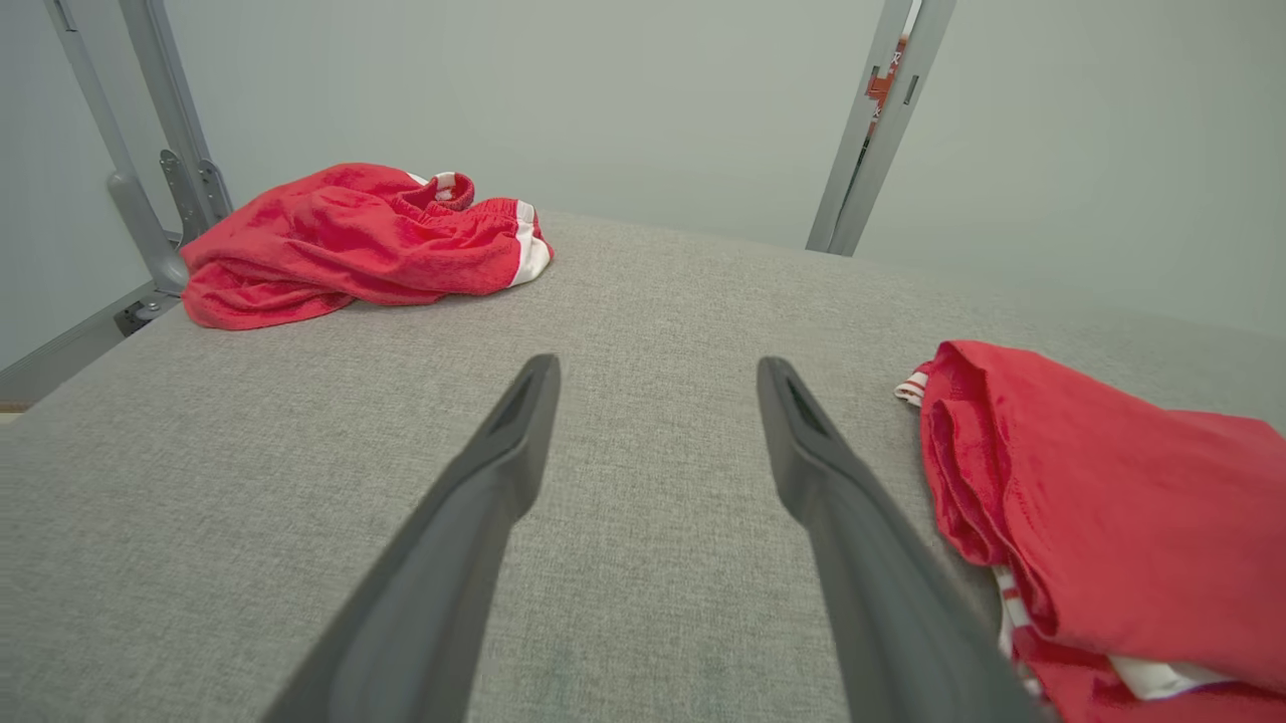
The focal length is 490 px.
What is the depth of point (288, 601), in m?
0.161
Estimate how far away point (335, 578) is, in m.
0.168
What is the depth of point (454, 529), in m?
0.065
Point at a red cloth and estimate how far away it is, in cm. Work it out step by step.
Position in the image: (364, 234)
Edges: (185, 262), (534, 212)
Apparent size = √((534 - 185)² + (262 - 212)²) = 353 px
Physical size ≈ 22.4 cm
Depth = focal length · physical size / apparent size = 490 · 22.4 / 353 = 31.1 cm
